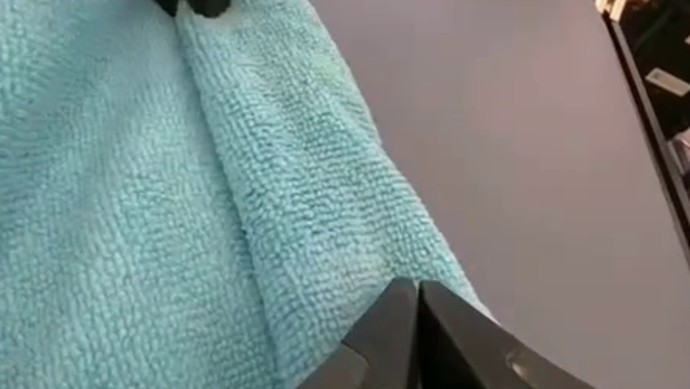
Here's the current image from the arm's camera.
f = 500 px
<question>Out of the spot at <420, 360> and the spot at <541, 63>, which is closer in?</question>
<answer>Going with the spot at <420, 360>.</answer>
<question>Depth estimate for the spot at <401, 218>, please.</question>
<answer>Maybe 12.3 centimetres.</answer>
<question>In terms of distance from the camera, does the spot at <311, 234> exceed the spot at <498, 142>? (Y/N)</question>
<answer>N</answer>
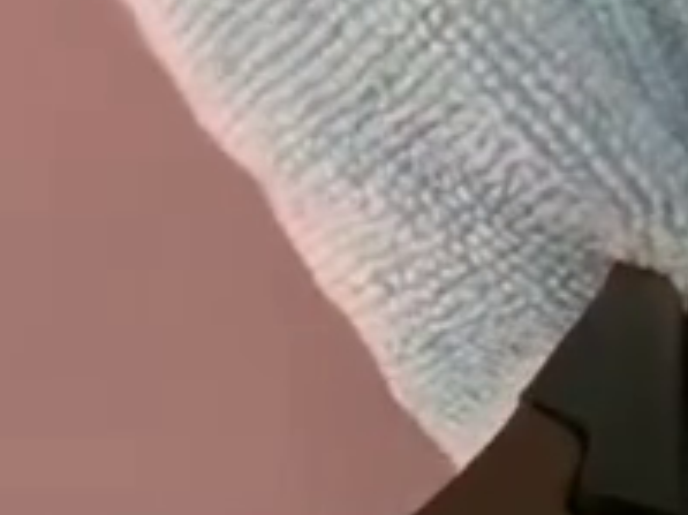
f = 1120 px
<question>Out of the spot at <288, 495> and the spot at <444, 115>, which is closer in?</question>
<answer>Going with the spot at <444, 115>.</answer>
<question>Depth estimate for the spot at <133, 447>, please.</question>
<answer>Maybe 20.1 centimetres.</answer>
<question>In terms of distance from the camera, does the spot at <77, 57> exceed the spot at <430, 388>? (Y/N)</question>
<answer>Y</answer>
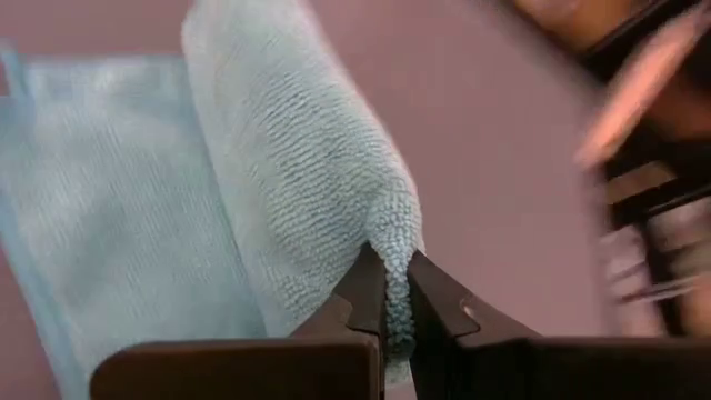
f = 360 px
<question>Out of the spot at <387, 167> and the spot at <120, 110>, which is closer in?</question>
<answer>Going with the spot at <387, 167>.</answer>
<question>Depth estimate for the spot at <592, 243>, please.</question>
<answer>Maybe 29.2 centimetres.</answer>
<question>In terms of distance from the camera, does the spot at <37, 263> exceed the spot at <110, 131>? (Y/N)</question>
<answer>N</answer>
